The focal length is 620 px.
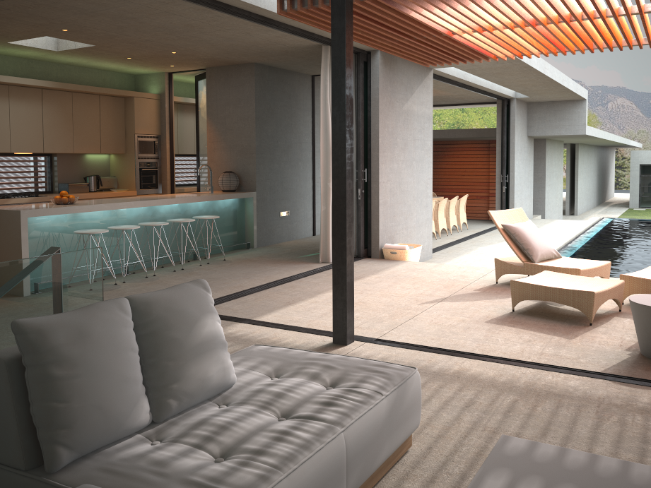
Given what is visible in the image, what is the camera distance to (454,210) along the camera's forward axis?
14.3 meters

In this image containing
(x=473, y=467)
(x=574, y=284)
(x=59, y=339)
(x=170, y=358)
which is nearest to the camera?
(x=59, y=339)

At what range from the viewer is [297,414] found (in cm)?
252

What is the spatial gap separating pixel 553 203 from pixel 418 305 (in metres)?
16.4

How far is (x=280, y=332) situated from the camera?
5.13m

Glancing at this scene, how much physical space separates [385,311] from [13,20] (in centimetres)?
507

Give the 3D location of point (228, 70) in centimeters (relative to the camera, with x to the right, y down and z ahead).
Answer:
(-157, -281, 994)

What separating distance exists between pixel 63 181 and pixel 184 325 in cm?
826

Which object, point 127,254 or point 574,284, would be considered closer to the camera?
point 574,284

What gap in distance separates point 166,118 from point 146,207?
10.3ft

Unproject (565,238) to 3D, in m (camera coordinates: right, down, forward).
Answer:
(5.17, -0.13, 13.57)

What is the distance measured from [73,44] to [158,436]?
294 inches

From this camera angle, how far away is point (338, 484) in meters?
2.35

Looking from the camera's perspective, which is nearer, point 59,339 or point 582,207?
point 59,339

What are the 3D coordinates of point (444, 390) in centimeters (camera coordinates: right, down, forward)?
(72, 88, 387)

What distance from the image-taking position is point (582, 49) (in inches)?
306

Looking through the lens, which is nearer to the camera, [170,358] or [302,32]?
[170,358]

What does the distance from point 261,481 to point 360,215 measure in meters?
7.01

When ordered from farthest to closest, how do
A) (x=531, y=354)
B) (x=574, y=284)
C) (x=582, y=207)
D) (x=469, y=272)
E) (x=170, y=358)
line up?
(x=582, y=207)
(x=469, y=272)
(x=574, y=284)
(x=531, y=354)
(x=170, y=358)

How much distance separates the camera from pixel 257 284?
7.08 m

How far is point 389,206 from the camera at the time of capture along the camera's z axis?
9.22 m

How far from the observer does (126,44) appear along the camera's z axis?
810cm

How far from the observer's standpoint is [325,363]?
3.08 metres
